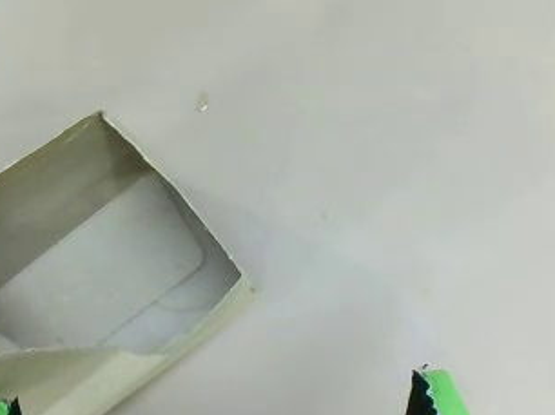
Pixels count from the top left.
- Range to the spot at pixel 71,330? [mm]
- around 308 millimeters
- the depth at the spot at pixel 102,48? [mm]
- around 342 millimeters
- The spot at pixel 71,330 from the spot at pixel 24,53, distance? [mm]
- around 159 millimeters
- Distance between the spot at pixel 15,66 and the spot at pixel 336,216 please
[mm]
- around 195 millimeters
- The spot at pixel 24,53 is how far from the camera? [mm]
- around 344 millimeters
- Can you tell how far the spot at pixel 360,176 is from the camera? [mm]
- around 320 millimeters
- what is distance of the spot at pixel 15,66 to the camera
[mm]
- around 343 millimeters
